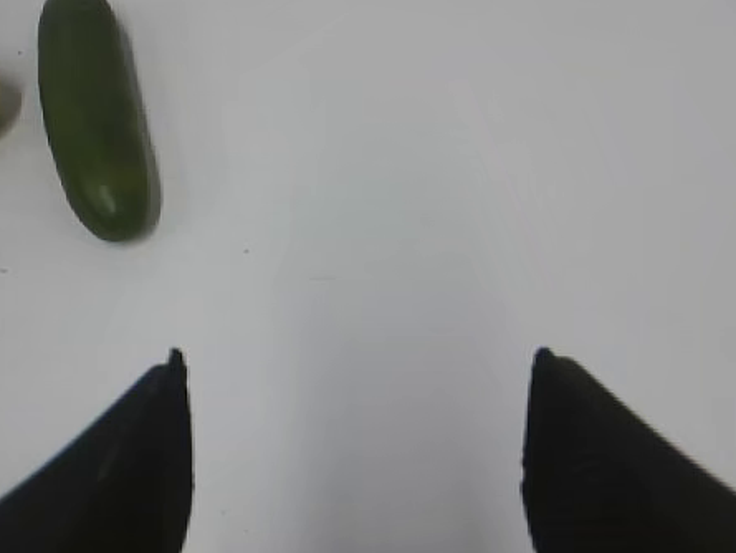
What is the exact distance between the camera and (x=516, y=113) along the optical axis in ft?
1.487

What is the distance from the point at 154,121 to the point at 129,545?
1.259ft

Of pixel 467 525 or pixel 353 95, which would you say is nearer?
pixel 467 525

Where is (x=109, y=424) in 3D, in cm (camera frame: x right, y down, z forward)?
(-3.1, 1.8, 9.8)

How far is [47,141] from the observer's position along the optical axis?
439mm

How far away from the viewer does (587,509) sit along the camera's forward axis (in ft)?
0.315

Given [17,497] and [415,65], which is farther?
[415,65]

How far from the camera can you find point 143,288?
389 mm

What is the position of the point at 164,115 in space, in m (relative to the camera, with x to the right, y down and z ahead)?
(-0.114, -0.090, 0.450)

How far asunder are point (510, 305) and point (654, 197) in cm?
10.4

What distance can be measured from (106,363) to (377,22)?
0.264m

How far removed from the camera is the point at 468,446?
0.348 meters

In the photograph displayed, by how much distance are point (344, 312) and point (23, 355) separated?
14.6 centimetres

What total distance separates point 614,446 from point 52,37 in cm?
41.6

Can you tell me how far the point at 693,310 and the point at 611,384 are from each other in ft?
0.195

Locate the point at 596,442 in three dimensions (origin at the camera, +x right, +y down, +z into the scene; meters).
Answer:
(0.026, 0.019, 0.094)

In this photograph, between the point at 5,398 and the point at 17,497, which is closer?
the point at 17,497

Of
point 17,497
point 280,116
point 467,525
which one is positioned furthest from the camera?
point 280,116

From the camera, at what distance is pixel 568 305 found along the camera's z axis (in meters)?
0.386

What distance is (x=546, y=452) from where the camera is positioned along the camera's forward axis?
11.1cm

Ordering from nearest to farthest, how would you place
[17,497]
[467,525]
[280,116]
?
[17,497]
[467,525]
[280,116]

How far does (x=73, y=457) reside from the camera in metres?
0.091

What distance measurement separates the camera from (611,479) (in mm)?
89
